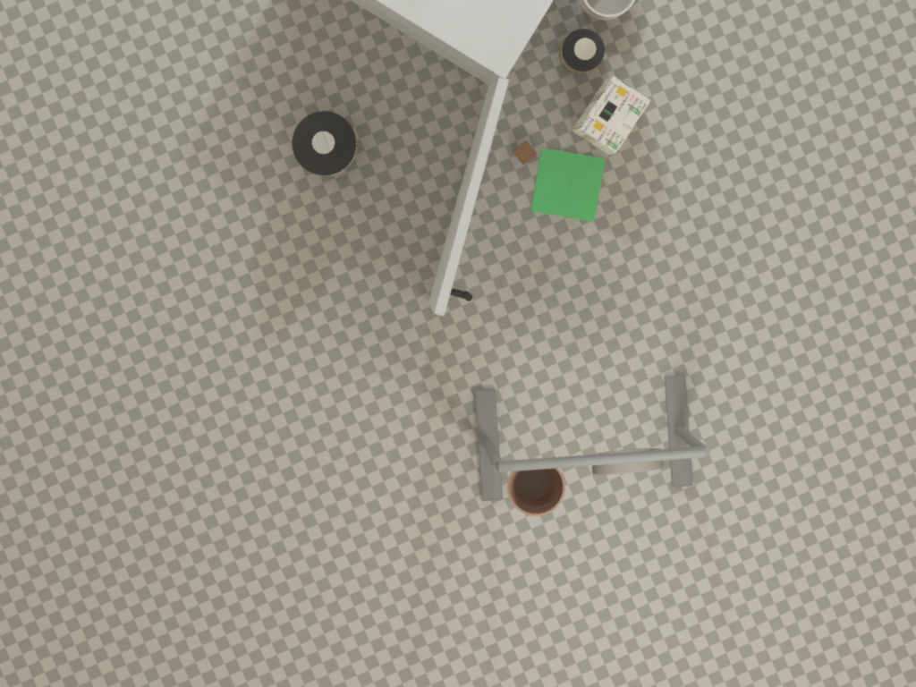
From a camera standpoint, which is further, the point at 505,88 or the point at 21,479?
the point at 21,479

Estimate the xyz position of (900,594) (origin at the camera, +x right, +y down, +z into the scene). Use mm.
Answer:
(639, 363, 5133)

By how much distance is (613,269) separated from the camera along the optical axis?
16.742ft

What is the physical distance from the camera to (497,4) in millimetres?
4652

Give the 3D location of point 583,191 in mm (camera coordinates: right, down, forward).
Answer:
(180, -217, 5093)

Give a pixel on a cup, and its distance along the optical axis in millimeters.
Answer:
(536, 490), 4810 millimeters

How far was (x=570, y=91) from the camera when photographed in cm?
509.0

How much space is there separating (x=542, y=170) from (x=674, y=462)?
1.511 feet

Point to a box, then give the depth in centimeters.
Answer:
(611,115), 491.3 centimeters

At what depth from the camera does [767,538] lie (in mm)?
5125

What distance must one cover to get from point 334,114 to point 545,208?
1.315 feet

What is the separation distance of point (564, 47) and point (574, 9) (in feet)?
0.376

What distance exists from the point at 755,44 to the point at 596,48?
0.861ft

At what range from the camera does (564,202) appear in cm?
509.3

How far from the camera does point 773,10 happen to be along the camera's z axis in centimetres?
509.2

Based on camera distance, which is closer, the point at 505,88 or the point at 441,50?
the point at 505,88

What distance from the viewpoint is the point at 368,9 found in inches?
199.28

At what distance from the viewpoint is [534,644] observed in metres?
5.124
